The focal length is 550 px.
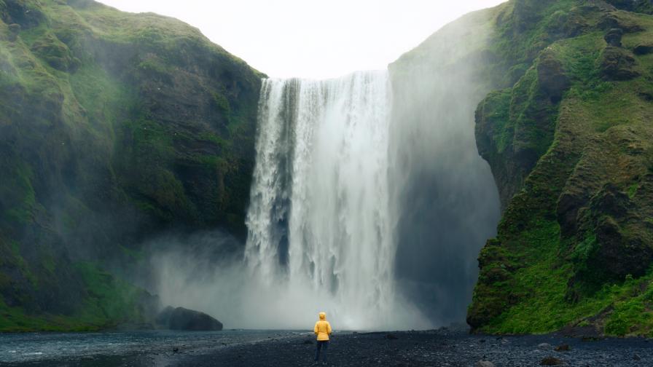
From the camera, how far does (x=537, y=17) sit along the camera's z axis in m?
57.8

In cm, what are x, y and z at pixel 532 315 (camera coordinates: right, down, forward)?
(1174, 754, 3109)

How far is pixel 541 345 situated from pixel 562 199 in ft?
48.4

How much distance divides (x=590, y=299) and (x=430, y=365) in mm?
14279

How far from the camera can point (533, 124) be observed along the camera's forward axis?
45000 millimetres

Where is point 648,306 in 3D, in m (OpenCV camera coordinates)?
(14.11, 5.41, 23.86)

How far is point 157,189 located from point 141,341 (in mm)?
31455

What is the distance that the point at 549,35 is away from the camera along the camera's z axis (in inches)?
2089

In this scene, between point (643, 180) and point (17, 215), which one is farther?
point (17, 215)

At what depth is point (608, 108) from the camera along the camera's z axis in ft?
136

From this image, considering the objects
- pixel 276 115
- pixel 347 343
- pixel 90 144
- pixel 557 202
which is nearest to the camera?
pixel 347 343

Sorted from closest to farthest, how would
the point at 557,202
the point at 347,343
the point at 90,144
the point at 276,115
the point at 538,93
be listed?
the point at 347,343
the point at 557,202
the point at 538,93
the point at 90,144
the point at 276,115

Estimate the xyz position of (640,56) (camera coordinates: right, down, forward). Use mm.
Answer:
(26577, -10773, 46188)

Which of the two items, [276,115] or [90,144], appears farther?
[276,115]

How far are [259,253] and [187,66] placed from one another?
24880mm

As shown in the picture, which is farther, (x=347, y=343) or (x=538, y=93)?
(x=538, y=93)

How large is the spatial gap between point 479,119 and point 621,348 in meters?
34.5

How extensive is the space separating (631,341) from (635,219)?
10.4 metres

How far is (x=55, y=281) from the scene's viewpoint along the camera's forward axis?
158 ft

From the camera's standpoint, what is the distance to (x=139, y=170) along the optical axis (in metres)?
62.8

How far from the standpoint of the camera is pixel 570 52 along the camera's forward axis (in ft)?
157

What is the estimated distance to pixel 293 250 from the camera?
65.2m

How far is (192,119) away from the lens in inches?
2596
